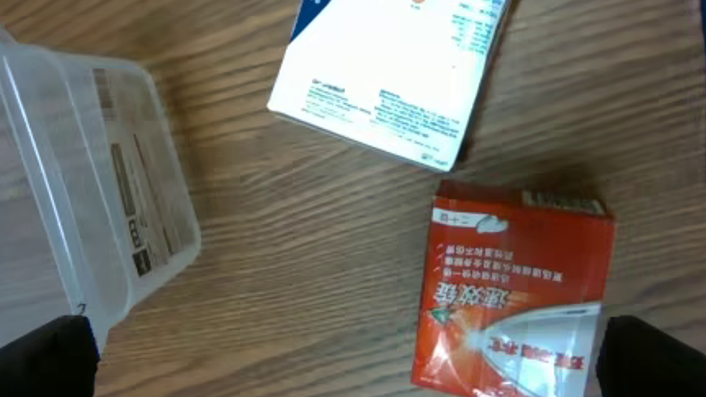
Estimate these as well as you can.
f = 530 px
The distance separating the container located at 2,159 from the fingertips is 30 cm.
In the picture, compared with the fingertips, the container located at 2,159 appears higher.
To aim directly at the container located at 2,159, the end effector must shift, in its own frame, down.
